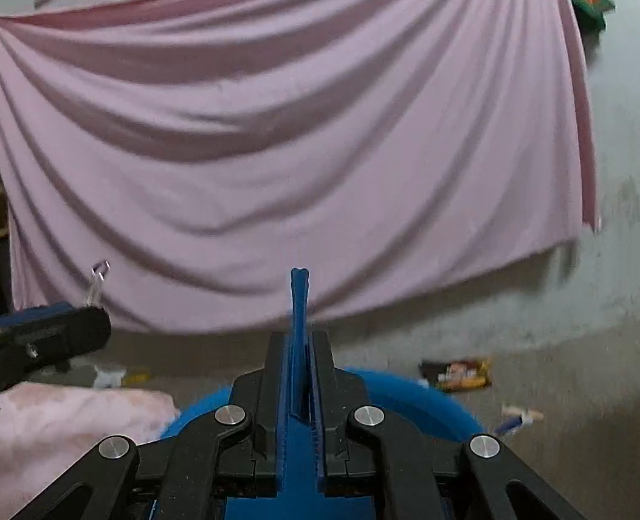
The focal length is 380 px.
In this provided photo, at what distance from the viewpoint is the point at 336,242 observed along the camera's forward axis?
3.028ft

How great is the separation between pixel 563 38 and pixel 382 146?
63.7 centimetres

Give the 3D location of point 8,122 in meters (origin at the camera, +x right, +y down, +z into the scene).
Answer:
(-0.952, -0.418, 0.797)

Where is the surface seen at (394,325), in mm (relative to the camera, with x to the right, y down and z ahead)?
(218, 190, 1073)

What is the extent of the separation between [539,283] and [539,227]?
0.22 metres

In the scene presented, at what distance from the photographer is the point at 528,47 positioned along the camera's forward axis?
2.517 feet

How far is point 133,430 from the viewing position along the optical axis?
25.1 cm

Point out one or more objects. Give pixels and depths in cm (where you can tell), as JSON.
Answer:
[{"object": "basin", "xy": [445, 412], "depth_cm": 30.3}, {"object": "snack wrapper", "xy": [457, 375], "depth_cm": 102.5}, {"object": "thin blue plastic stick", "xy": [297, 301]}]

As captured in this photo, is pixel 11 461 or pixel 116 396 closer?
pixel 11 461

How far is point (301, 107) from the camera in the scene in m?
0.86

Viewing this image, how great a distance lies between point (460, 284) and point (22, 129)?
1.40 m

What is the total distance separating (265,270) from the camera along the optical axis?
0.94 meters

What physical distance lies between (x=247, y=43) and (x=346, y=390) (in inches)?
36.89

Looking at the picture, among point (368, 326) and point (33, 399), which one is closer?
point (33, 399)

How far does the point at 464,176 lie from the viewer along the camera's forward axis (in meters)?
0.87

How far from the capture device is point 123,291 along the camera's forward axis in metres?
0.93

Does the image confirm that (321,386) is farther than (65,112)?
No

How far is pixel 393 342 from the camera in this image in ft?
3.57
